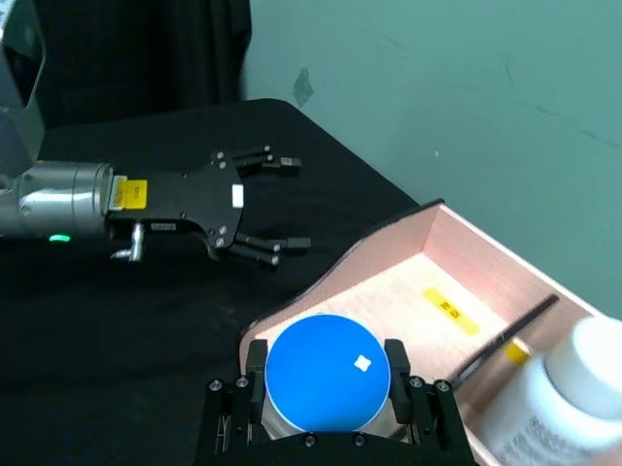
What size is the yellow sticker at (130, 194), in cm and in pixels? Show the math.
True size: about 2.2 cm
Endpoints: (114, 194), (146, 195)
Size in pixels = sqrt((146 - 114)^2 + (195 - 194)^2) = 32 px
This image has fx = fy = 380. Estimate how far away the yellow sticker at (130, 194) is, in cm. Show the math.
Distance = focal length * true size / size in pixels = 380 * 2.2 / 32 = 26.1 cm
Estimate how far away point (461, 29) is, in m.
0.427
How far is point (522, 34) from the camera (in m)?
0.374
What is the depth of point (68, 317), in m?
0.362
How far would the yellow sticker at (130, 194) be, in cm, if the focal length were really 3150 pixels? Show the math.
Distance = focal length * true size / size in pixels = 3150 * 2.2 / 32 = 216.6 cm
